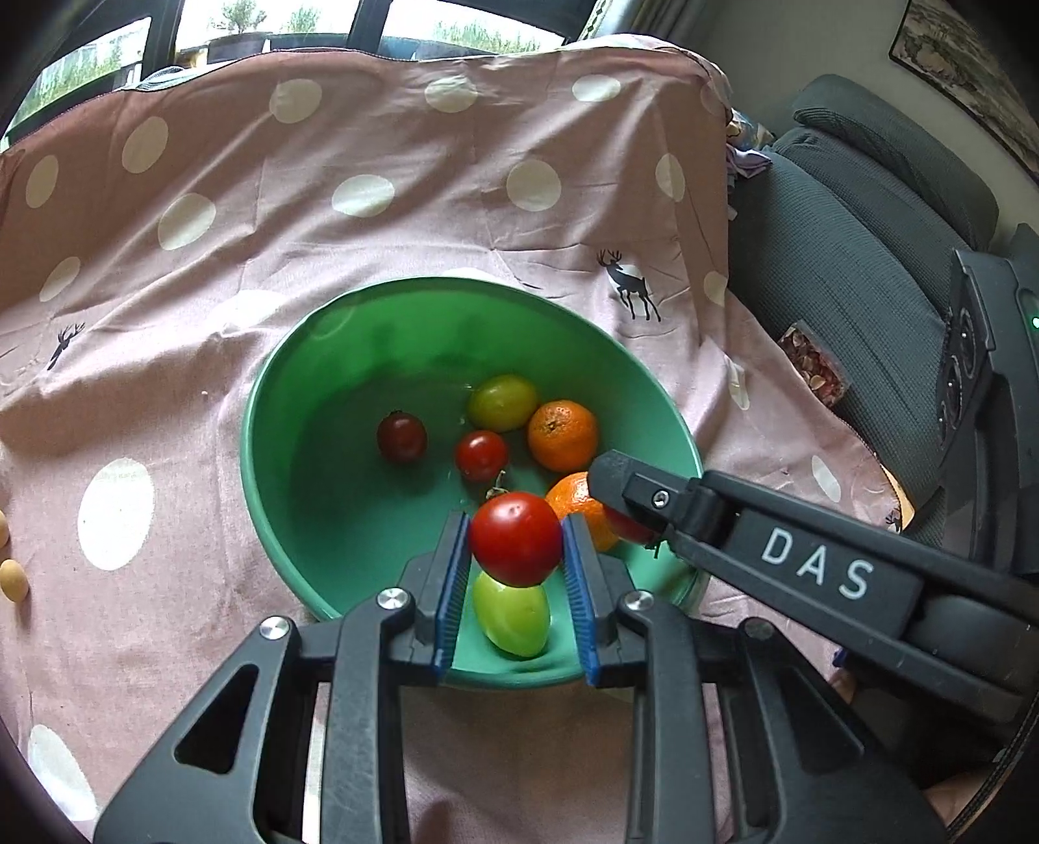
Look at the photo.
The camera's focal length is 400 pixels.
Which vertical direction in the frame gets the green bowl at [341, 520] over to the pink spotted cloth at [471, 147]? up
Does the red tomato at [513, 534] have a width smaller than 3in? yes
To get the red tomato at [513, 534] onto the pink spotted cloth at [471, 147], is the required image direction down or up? up
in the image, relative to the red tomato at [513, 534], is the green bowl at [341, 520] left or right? left
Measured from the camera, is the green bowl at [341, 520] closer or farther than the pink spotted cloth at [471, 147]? closer
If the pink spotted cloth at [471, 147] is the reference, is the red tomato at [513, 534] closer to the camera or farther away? closer
